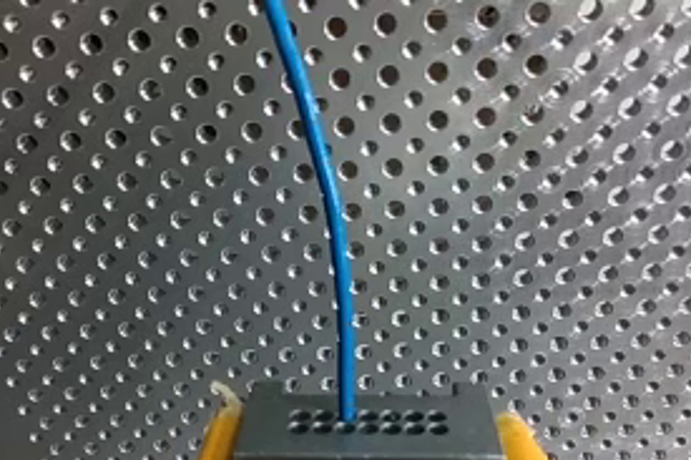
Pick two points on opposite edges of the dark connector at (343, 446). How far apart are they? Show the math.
Physical span ≈ 4.1 cm
Endpoints: (235, 445), (501, 449)
Apparent span = √((501 − 235)² + (449 − 445)²) = 266 px
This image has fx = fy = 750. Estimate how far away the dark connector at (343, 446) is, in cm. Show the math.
Depth = focal length × physical span ÷ apparent span = 750 × 4.1 ÷ 266 = 11.6 cm
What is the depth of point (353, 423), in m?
0.122
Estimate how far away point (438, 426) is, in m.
0.122
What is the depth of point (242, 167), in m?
0.338
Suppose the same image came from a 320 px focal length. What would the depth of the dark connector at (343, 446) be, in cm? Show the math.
Depth = focal length × physical span ÷ apparent span = 320 × 4.1 ÷ 266 = 4.9 cm
